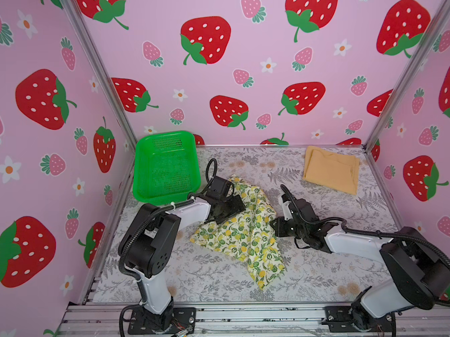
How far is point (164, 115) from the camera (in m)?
1.134
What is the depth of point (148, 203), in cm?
54.2
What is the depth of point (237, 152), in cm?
122.3
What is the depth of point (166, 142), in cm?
118.6
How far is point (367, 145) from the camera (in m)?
1.261
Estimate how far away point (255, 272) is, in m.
0.846
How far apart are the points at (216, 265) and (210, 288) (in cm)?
7.7
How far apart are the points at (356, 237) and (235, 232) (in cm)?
48.3
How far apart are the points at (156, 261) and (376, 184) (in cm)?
99.7
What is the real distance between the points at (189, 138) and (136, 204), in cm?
38.6
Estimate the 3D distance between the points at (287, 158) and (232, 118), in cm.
33.0
